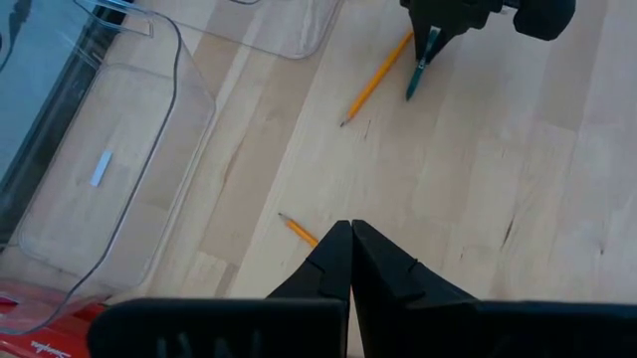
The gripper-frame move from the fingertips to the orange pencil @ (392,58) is 68mm to the right, 64mm up and 285mm forward.
